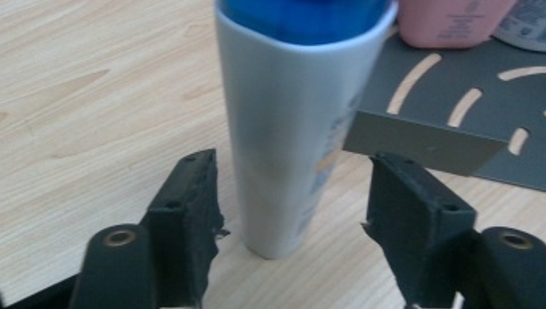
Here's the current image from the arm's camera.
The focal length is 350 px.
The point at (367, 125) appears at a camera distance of 0.195 meters.
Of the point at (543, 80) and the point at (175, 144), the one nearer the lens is the point at (175, 144).
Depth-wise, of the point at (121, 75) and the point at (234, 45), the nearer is the point at (234, 45).
